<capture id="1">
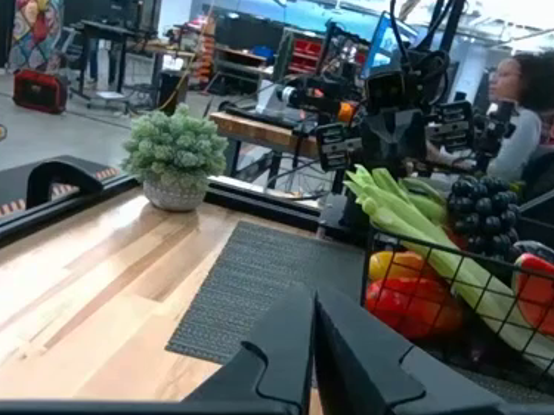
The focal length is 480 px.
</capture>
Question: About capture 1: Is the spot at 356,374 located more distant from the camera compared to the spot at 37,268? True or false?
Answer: False

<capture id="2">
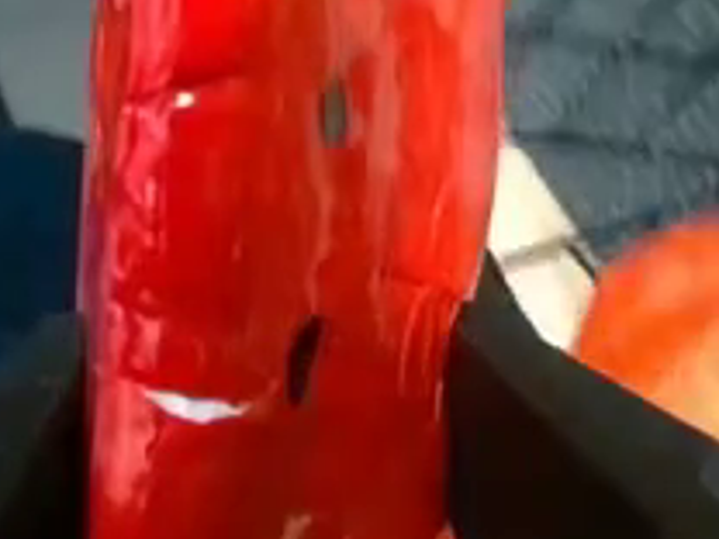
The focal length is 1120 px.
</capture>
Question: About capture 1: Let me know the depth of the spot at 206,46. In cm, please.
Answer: Roughly 516.0cm.

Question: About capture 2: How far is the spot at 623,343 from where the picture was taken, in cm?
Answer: It's 21.6cm away.

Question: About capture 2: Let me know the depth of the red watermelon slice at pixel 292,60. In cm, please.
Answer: 7.7cm.

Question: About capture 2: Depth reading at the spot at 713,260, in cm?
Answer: The camera is 21.2cm from the spot at 713,260.

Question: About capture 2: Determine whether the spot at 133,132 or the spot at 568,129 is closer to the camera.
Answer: That's the spot at 133,132.

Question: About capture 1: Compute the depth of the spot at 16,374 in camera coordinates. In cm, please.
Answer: About 33.3cm.

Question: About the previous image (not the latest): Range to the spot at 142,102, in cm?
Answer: It's about 565.6cm away.

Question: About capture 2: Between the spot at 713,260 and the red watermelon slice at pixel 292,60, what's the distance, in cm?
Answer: The distance is about 15.1cm.

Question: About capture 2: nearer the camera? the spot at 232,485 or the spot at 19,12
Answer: The spot at 232,485 is the nearer one.

